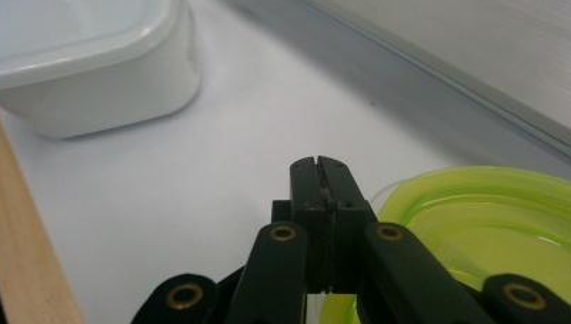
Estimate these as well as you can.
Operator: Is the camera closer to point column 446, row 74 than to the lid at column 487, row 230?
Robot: No.
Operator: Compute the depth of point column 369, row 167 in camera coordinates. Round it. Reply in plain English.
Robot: The camera is 17 cm from point column 369, row 167.
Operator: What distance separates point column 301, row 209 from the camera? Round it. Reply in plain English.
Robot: Roughly 8 cm from the viewpoint.
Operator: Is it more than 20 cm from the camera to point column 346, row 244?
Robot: No.
